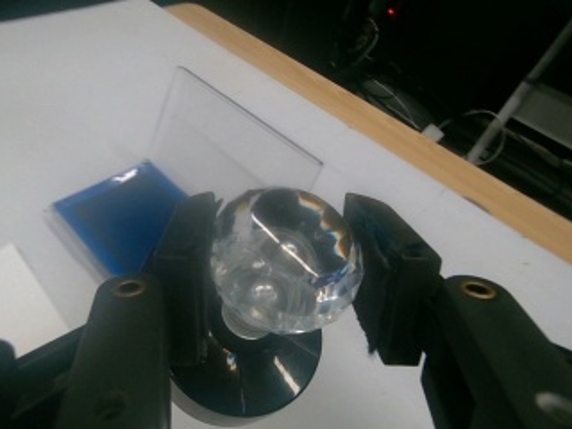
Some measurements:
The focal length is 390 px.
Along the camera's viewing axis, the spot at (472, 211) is 38.6 cm out.
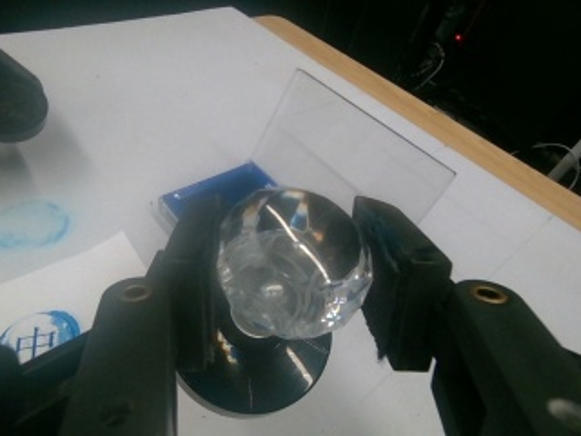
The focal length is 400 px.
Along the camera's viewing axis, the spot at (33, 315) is 21.3 cm out.
